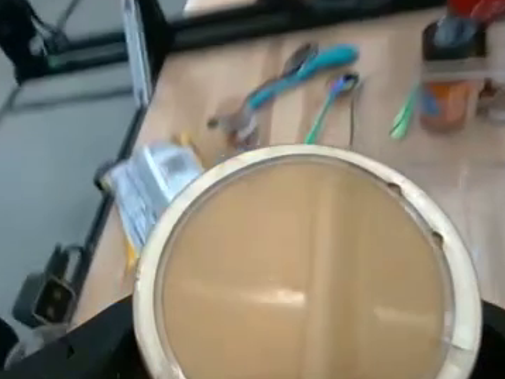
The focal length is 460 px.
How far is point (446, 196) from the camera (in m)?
0.418
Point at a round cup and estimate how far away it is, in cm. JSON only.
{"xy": [305, 303], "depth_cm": 8.0}
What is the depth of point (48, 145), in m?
2.149
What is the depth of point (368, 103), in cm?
51.6
